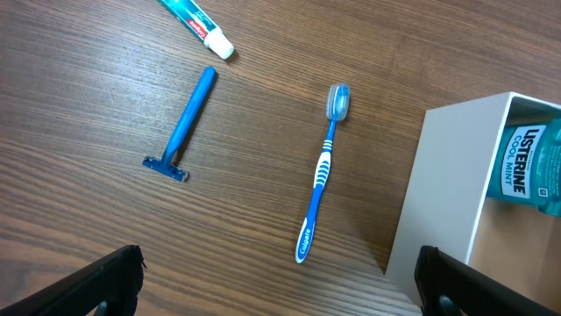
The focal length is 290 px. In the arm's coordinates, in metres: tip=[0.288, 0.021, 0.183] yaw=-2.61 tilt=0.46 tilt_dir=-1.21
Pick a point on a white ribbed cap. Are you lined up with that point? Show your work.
White ribbed cap: at (216, 42)
Going straight down, the gripper lands at: (262, 190)
Gap right in the picture: about -0.045 m
Gap up in the picture: about 0.140 m
Picture right, in the arm's axes = (cos(yaw), sin(yaw)) = (cos(-2.61), sin(-2.61)) = (-0.862, -0.507)
Picture up, in the arm's axes = (-sin(yaw), cos(yaw)) = (0.507, -0.862)
Move = gap right * picture right + gap up * picture up = -0.045 * (-0.862, -0.507) + 0.140 * (0.507, -0.862) = (0.110, -0.098) m
Goal = tip + move = (0.288, 0.021) + (0.110, -0.098) = (0.398, -0.077) m
Distance to move = sqrt(0.110^2 + (-0.098)^2) = 0.147 m
Lined up (within 0.02 m)? 0.147 >= 0.02, so no
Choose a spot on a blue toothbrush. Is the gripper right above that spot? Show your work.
Blue toothbrush: at (337, 99)
Going straight down, the gripper lands at: (262, 190)
Gap right in the picture: about 0.071 m
Gap up in the picture: about 0.091 m
Picture right, in the arm's axes = (cos(yaw), sin(yaw)) = (cos(-2.61), sin(-2.61)) = (-0.862, -0.507)
Picture up, in the arm's axes = (-sin(yaw), cos(yaw)) = (0.507, -0.862)
Move = gap right * picture right + gap up * picture up = 0.071 * (-0.862, -0.507) + 0.091 * (0.507, -0.862) = (-0.015, -0.114) m
Goal = tip + move = (0.288, 0.021) + (-0.015, -0.114) = (0.273, -0.093) m
Distance to move = sqrt((-0.015)^2 + (-0.114)^2) = 0.115 m
Lined up (within 0.02 m)? 0.115 >= 0.02, so no
